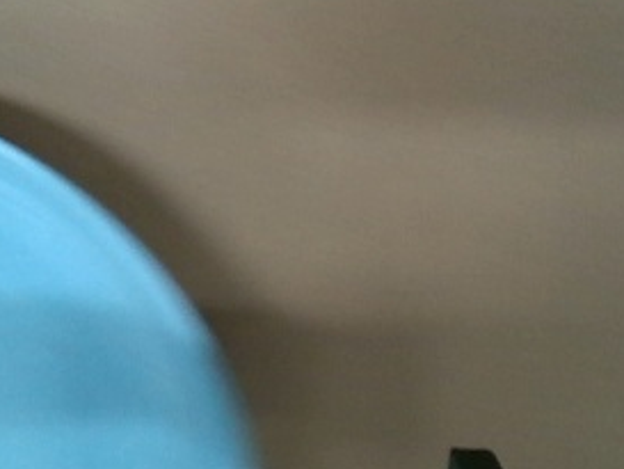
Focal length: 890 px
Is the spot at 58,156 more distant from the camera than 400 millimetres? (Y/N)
N

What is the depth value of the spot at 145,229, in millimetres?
approx. 214 millimetres

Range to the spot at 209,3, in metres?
approx. 0.199 metres

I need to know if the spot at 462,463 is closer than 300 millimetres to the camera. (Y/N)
Y

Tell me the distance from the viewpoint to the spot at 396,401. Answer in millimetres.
approx. 226 millimetres

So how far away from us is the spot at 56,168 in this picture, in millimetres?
approx. 210 millimetres

